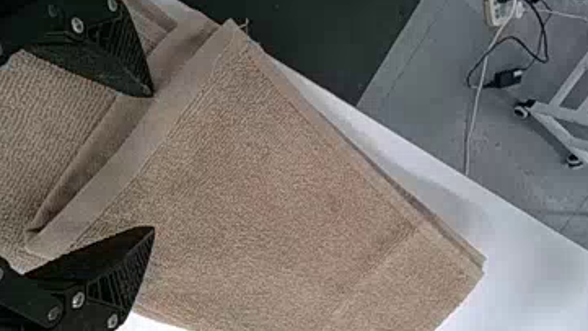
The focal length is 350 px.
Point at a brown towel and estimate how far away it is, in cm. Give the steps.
Location: (305, 266)
Edges: (186, 326), (353, 150)
Span in the image = √((353 − 186)² + (326 − 150)²) = 243 px
Real span ≈ 16.3 cm
Depth = focal length × real span / span in the image = 350 × 16.3 / 243 = 23.5 cm
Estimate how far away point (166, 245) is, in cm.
21.7
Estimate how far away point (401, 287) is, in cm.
29.1
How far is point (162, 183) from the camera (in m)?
0.205
